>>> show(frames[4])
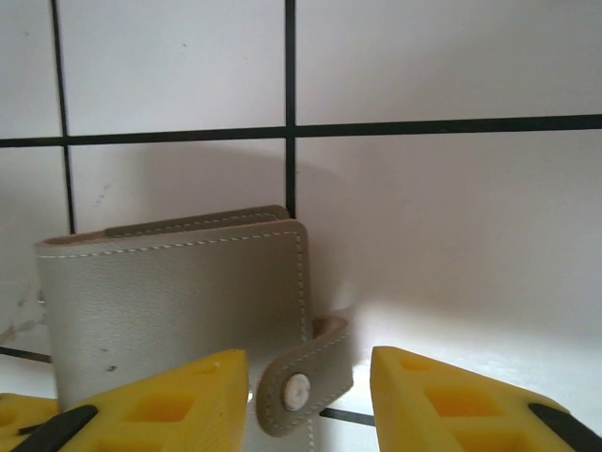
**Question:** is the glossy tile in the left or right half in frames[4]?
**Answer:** Left.

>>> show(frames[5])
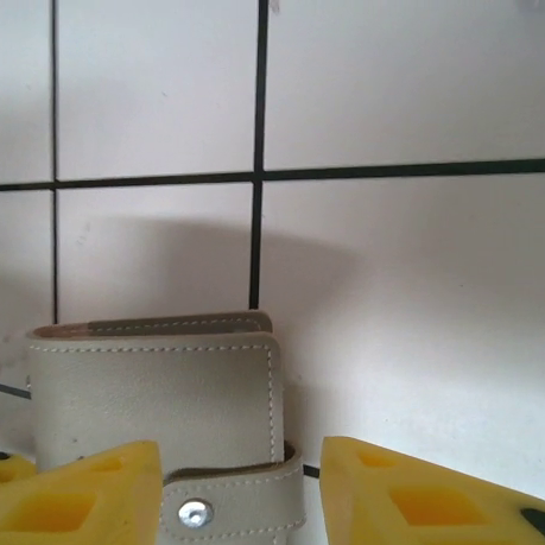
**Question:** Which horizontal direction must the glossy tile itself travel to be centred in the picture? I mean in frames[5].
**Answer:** Right.

